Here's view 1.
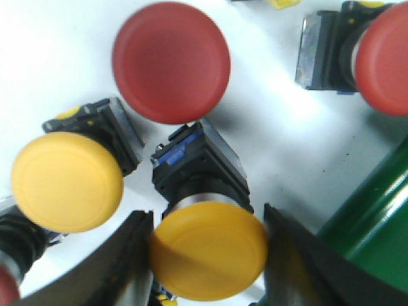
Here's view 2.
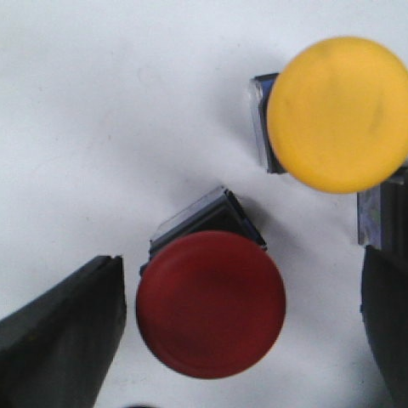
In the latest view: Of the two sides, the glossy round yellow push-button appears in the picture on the right.
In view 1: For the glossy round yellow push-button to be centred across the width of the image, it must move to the right.
